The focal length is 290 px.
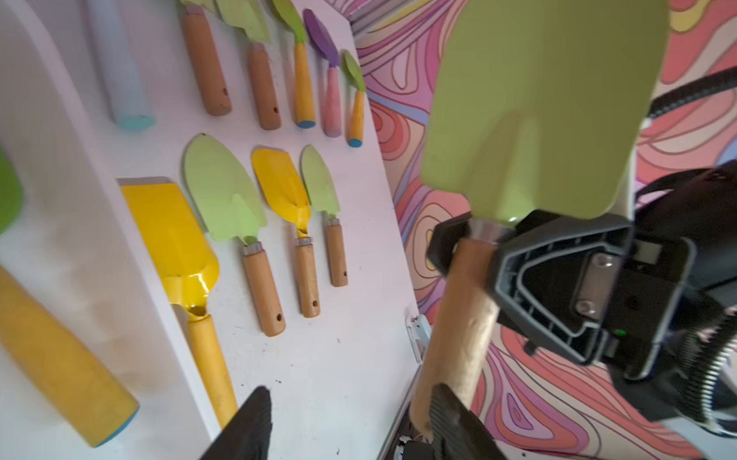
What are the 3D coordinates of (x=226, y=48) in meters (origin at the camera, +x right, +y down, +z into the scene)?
(-0.152, -0.181, 0.305)

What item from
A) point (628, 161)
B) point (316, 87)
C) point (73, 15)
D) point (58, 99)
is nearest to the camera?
point (628, 161)

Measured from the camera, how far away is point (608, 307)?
0.160 meters

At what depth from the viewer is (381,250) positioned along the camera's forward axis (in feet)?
1.829

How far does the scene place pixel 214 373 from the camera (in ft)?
0.671

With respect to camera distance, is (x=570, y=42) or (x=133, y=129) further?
(x=133, y=129)

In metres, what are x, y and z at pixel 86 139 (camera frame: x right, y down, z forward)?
(-0.133, -0.040, 0.130)

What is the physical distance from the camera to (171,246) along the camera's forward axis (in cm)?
20.4

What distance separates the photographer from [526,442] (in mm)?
669

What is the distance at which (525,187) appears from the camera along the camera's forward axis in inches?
4.68

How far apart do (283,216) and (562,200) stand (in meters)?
0.259

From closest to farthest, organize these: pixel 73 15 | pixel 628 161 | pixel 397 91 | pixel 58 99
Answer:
pixel 628 161 → pixel 58 99 → pixel 73 15 → pixel 397 91

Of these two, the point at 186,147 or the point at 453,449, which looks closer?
the point at 453,449

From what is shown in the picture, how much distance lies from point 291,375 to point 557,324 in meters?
0.262

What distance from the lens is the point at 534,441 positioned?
661 mm

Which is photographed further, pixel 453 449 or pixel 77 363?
pixel 77 363

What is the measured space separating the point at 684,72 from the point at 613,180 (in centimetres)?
57.8

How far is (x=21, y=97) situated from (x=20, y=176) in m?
0.038

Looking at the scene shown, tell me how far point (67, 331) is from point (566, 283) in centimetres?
25.3

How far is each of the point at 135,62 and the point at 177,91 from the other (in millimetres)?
46

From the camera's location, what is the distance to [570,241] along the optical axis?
0.441 feet

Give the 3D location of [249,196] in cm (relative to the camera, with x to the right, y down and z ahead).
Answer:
(-12.2, -3.1, 29.2)

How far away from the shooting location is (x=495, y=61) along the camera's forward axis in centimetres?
11.6
